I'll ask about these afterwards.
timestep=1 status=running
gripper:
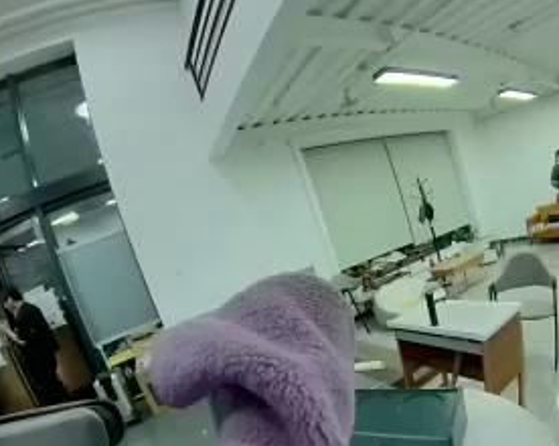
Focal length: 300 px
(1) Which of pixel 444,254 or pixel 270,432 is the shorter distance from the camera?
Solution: Pixel 270,432.
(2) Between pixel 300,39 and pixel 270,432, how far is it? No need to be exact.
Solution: 2.6 meters.
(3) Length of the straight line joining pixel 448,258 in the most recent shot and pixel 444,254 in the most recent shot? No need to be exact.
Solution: 0.4 meters.
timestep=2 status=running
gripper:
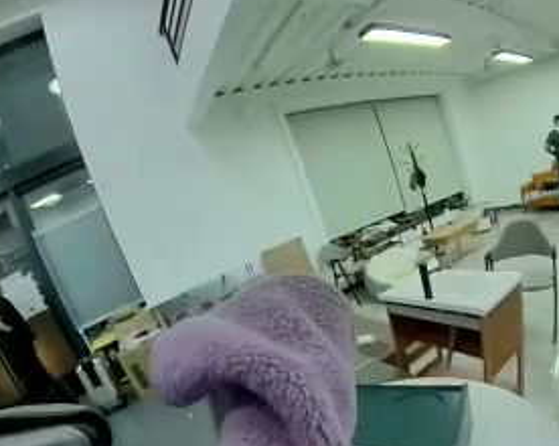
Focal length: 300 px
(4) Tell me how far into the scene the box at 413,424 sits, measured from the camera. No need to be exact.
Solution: 0.3 meters.
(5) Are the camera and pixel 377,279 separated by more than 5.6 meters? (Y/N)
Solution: N.
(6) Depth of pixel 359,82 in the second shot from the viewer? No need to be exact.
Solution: 4.8 meters.
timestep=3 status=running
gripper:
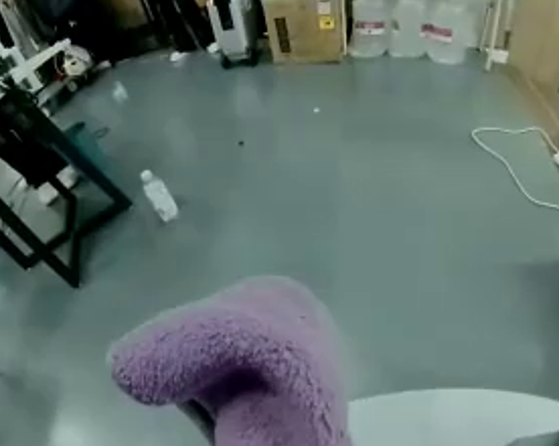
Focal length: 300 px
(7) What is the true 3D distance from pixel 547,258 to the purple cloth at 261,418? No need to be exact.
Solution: 1.3 meters.
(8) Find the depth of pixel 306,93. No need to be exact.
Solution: 1.9 meters.
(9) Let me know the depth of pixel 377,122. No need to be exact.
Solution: 1.6 meters.
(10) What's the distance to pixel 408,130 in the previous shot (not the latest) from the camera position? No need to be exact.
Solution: 5.2 meters.
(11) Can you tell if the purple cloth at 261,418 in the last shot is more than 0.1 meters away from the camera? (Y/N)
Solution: N.
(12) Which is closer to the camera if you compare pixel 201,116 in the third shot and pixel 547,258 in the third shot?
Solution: Pixel 547,258 in the third shot.
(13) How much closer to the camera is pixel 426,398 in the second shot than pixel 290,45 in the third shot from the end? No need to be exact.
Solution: 2.1 meters.
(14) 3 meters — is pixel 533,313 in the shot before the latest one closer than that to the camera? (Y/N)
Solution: Y.
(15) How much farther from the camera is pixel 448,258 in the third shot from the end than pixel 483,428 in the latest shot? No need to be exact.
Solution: 4.4 meters.
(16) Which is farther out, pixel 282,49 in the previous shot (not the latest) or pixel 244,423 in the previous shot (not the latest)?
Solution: Pixel 282,49 in the previous shot (not the latest).
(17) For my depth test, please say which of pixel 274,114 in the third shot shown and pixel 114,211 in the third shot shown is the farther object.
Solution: Pixel 274,114 in the third shot shown.
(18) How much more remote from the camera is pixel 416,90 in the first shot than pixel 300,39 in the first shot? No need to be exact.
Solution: 2.1 meters.
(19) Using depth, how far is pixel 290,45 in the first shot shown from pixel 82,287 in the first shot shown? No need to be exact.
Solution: 3.3 meters.
